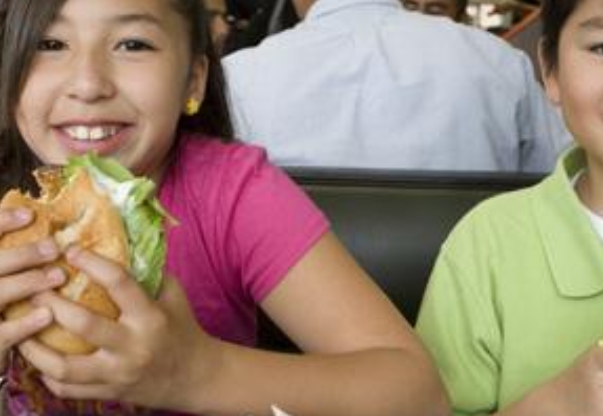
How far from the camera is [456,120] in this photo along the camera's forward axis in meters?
2.21

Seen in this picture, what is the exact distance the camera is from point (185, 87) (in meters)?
1.29

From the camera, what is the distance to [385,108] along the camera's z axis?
2.23m

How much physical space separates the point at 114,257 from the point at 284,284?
14.9 inches

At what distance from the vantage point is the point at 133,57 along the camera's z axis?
3.92 feet

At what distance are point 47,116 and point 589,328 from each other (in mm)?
762

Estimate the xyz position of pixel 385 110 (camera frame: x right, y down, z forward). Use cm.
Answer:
(19, -22, 223)

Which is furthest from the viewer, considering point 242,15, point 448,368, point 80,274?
point 242,15

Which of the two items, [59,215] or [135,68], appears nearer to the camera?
[59,215]

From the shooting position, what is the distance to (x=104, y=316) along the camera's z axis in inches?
32.9

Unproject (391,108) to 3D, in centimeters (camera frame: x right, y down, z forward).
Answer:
(21, -23, 223)

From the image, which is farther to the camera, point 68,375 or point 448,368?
point 448,368

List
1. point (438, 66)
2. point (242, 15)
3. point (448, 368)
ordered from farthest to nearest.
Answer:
point (242, 15), point (438, 66), point (448, 368)

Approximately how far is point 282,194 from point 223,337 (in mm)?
232

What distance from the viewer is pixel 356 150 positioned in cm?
223

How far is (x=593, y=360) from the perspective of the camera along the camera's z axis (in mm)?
983

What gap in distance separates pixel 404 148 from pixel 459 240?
0.86 metres

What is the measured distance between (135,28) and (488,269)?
1.88 ft

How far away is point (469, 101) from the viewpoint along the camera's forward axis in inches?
87.3

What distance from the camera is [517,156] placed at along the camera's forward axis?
2334mm

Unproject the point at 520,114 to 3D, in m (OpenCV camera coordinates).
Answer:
(0.51, -0.22, 2.31)

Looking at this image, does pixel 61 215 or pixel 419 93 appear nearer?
pixel 61 215

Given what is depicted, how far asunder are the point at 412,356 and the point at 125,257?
14.6 inches
